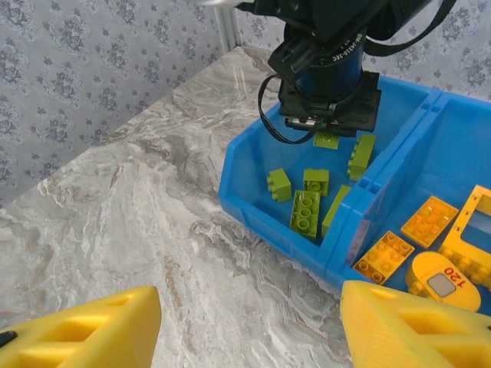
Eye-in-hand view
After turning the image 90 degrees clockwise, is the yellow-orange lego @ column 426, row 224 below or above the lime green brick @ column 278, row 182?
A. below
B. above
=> A. below
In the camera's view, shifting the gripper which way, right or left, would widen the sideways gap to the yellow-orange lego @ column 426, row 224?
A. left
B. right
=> A. left
